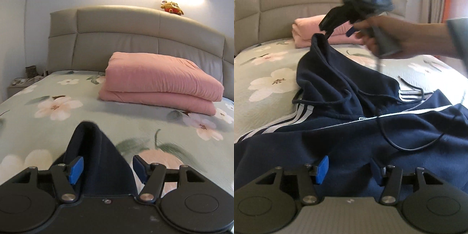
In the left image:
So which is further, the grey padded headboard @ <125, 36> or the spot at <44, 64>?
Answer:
spot at <44, 64>
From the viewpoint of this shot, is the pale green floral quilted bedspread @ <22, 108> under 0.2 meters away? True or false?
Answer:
false
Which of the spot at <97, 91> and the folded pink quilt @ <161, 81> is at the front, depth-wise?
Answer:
folded pink quilt @ <161, 81>
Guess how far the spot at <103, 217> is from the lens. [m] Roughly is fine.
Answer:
0.04
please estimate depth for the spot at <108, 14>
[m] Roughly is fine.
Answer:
0.89
